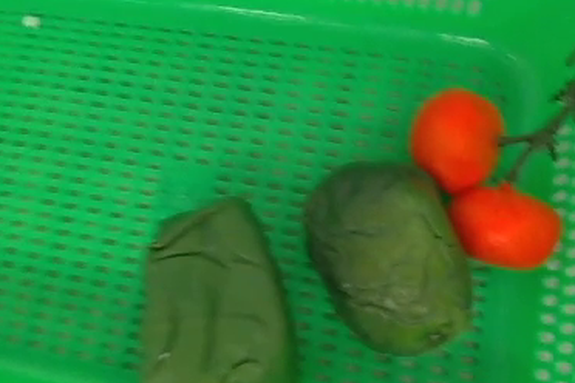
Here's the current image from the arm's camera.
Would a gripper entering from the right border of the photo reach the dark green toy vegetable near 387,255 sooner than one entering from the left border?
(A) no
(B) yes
B
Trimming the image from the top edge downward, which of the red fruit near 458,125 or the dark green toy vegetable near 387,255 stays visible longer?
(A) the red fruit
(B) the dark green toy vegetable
B
